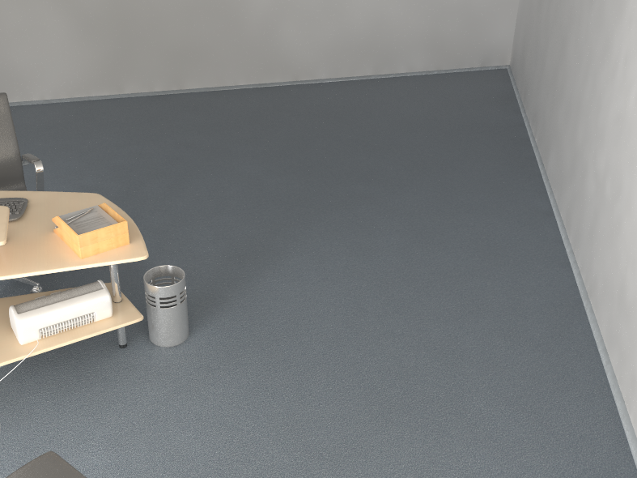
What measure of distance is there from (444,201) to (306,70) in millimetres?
3106

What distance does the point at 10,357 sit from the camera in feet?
10.4

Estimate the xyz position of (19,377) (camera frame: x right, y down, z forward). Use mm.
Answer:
(-1451, 669, 3490)

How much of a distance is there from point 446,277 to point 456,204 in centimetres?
104

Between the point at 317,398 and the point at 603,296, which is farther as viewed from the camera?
the point at 603,296

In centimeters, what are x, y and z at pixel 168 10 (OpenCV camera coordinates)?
(-149, -226, 702)

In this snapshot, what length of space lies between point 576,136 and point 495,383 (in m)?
2.07

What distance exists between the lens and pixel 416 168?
19.1 feet

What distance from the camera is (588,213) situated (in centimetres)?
434

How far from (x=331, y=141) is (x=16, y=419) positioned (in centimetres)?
381

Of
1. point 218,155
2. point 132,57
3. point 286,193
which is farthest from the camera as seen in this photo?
point 132,57

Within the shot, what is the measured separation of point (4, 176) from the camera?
408 centimetres

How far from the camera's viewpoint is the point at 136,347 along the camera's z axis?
12.2 feet

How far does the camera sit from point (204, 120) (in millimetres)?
6725

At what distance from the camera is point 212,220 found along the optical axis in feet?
16.3

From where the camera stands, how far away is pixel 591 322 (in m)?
4.00

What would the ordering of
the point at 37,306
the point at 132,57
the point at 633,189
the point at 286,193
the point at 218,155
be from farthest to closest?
the point at 132,57
the point at 218,155
the point at 286,193
the point at 633,189
the point at 37,306

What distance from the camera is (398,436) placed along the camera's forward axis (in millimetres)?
3223

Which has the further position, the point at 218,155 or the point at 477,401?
the point at 218,155

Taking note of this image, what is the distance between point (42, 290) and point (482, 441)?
2.54 meters

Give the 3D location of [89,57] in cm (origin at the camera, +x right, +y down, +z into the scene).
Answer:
(-226, -180, 699)

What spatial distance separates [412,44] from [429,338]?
502cm

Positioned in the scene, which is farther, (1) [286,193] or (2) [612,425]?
(1) [286,193]
